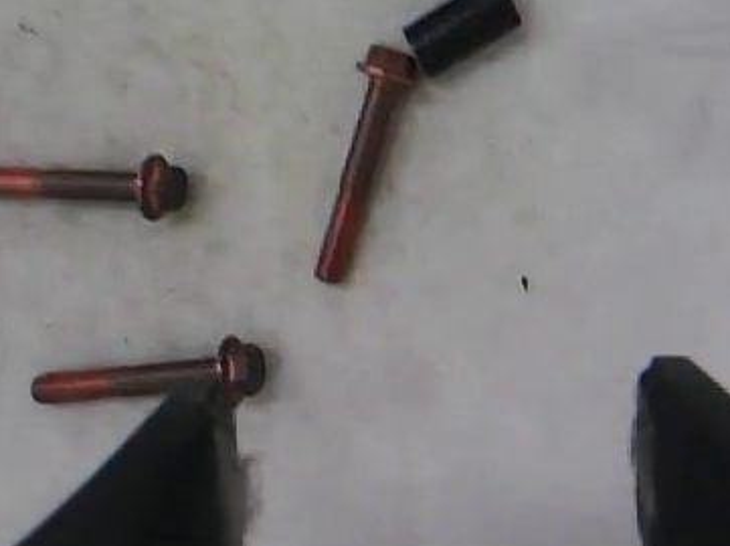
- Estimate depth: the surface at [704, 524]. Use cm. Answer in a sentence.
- The surface at [704, 524] sits 9.4 cm from the camera.
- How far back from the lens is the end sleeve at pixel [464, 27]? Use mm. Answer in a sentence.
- Relative to the camera, the end sleeve at pixel [464, 27] sits at a depth of 290 mm.
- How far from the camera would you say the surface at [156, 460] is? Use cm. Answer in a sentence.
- In camera coordinates, the surface at [156, 460] has a depth of 10.1 cm.
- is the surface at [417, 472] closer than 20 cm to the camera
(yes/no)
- No.
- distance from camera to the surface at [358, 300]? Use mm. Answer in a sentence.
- In camera coordinates, the surface at [358, 300] has a depth of 313 mm.
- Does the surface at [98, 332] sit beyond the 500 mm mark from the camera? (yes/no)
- No.
